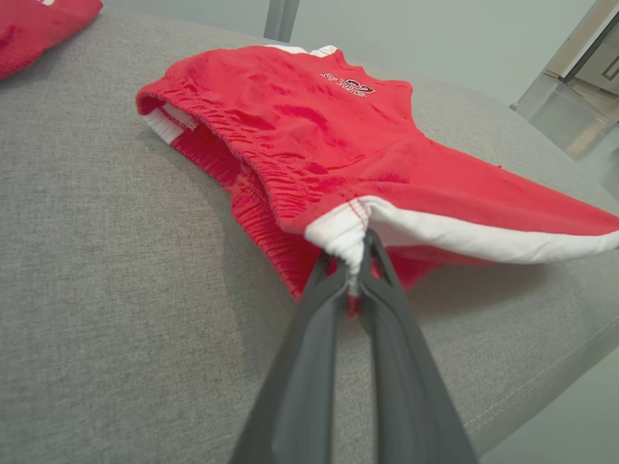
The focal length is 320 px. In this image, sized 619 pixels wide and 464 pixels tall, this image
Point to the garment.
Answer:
[378,162]

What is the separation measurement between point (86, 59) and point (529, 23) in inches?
43.97

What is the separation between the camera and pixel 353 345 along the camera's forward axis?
0.168 metres

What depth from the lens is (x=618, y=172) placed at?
200.3cm

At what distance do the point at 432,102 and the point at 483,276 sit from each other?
0.288 metres

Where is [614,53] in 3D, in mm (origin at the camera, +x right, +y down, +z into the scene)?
(3479, -2049, 3079)

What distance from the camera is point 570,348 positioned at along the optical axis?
238 mm

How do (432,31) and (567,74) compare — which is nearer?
(432,31)

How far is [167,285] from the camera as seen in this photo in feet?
0.506

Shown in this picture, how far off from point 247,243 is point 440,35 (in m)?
0.889

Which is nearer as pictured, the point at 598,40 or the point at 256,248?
the point at 256,248

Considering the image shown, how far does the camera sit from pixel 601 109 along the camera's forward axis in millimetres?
3159

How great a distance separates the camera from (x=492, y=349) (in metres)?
0.202

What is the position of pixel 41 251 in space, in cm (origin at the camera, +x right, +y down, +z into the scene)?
(-11.8, 0.9, 14.5)

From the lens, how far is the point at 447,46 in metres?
0.813

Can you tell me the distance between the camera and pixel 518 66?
3.109 ft

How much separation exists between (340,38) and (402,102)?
488 mm

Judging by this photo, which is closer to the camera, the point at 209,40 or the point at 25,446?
the point at 25,446
